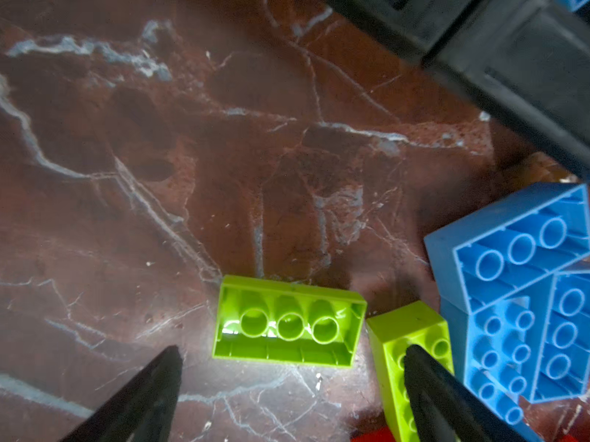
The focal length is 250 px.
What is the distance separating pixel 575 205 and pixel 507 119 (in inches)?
2.20

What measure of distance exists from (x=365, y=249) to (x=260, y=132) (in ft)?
0.23

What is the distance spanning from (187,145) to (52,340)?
99mm

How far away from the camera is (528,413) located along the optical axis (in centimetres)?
15.8

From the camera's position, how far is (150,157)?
0.10 metres

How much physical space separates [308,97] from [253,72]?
2.4 centimetres

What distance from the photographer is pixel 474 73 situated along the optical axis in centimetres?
8.0

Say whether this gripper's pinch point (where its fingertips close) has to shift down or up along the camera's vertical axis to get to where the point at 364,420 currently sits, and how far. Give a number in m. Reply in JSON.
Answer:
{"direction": "down", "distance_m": 0.054}

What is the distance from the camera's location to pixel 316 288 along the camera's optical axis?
113 mm

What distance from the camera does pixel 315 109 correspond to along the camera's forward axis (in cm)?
10.7

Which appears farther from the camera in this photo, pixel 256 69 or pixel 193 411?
pixel 193 411

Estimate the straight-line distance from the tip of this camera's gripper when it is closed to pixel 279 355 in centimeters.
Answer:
1.7

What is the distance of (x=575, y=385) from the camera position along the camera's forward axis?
12.8 cm

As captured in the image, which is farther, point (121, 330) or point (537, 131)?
point (121, 330)

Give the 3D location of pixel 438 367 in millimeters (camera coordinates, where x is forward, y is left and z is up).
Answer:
(80, -46, -44)

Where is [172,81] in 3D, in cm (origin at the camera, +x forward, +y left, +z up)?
(9.7, 4.8, 5.1)

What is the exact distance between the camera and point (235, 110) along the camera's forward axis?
102 millimetres

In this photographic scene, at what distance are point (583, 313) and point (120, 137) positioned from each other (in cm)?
22.5

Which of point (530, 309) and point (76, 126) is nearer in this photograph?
point (76, 126)

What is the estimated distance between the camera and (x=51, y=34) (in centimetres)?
8.8

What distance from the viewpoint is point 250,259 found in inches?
4.49

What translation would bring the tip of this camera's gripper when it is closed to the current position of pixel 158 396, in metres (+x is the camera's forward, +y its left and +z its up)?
(-0.015, 0.044, -0.004)

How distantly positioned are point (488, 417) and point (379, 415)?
0.10m

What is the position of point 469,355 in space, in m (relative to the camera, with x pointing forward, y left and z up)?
(0.118, -0.082, -0.060)

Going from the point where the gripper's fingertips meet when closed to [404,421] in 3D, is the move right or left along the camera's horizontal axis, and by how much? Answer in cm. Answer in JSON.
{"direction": "right", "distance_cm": 5.3}
